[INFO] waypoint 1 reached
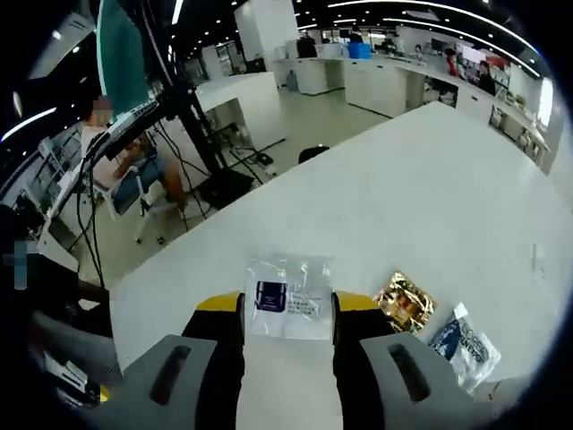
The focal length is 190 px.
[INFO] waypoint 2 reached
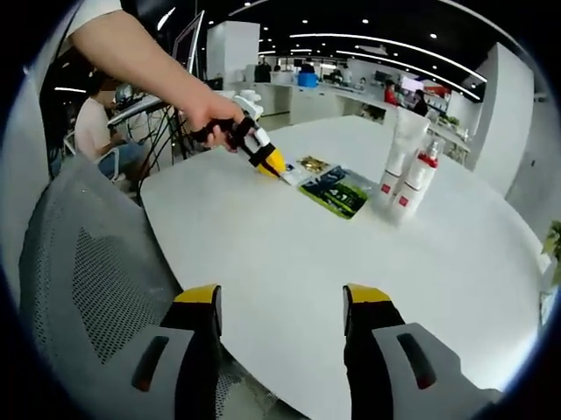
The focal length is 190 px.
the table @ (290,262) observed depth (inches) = 9
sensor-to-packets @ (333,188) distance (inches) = 14
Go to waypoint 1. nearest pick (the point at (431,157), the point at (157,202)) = point at (431,157)
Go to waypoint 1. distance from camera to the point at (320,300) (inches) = 5
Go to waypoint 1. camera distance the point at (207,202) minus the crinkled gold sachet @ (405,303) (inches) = 51
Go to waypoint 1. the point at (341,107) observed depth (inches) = 95
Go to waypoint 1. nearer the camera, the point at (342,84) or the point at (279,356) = point at (279,356)
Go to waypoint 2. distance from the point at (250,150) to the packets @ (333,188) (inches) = 7
